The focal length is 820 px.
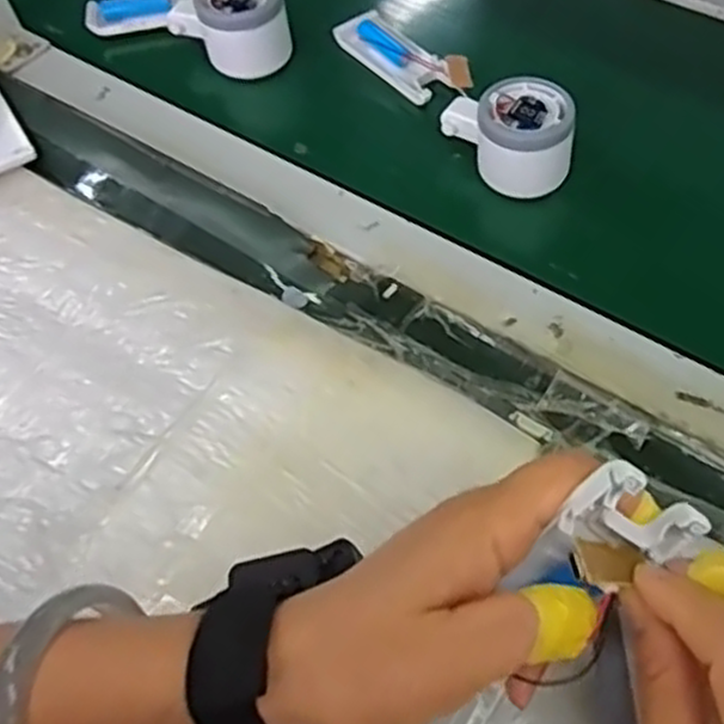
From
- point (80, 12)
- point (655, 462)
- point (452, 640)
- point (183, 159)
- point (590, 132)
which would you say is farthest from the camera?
point (80, 12)

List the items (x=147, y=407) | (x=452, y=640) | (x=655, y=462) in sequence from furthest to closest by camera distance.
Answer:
(x=147, y=407), (x=655, y=462), (x=452, y=640)

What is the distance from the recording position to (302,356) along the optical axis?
0.437 m

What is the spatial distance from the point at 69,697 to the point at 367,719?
0.098 metres

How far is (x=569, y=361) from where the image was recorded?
42.6 cm

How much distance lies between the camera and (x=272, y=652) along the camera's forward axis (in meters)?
0.274

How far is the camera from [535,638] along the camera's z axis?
24.6cm

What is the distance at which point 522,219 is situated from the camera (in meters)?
0.503

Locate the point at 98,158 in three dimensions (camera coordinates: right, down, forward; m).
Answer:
(-0.163, -0.132, 0.545)

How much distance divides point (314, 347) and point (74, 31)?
1.204 feet

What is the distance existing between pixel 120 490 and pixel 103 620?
0.360 ft

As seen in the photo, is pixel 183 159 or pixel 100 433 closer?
pixel 100 433

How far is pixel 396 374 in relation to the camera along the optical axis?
0.424 m

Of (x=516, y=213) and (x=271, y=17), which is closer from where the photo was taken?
(x=516, y=213)

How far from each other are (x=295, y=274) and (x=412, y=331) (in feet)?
0.259

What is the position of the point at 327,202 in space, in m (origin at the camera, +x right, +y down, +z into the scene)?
(-0.019, -0.100, 0.510)

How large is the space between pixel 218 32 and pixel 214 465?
32.5 centimetres

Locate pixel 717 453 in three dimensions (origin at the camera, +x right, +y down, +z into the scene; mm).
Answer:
(175, 45, 387)

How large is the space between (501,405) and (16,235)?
30.3cm

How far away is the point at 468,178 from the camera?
20.52 inches

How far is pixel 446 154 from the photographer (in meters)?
0.528

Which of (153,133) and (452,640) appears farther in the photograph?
(153,133)

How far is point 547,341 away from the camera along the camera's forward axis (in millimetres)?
435
